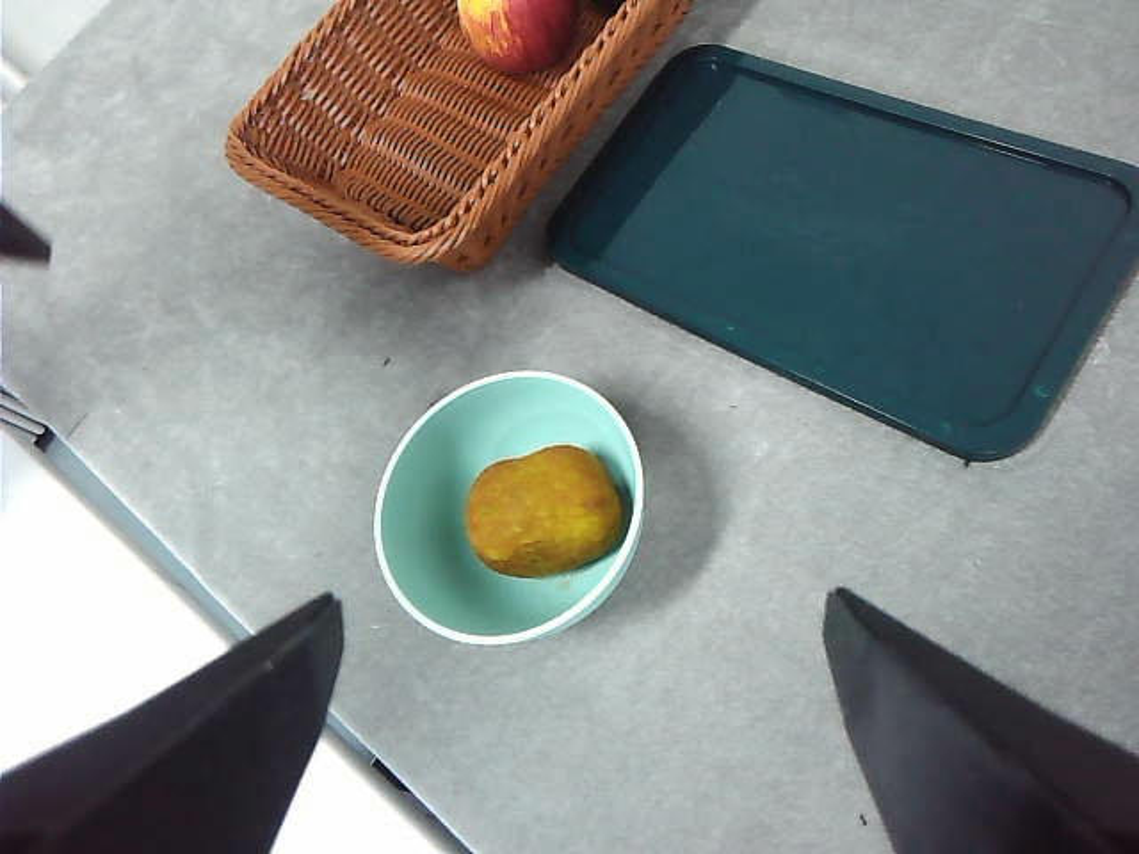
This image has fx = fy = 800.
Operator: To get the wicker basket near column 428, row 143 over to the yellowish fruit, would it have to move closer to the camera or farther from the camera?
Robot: closer
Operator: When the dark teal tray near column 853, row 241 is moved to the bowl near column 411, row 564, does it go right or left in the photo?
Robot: left
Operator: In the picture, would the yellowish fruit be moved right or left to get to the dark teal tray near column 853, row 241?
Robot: right
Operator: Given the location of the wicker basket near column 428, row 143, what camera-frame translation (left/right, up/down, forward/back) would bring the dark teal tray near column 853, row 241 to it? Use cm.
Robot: left 22.9 centimeters, then up 8.4 centimeters, then forward 10.2 centimeters
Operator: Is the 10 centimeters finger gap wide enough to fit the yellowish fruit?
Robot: yep
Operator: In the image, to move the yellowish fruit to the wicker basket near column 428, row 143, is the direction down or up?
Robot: up
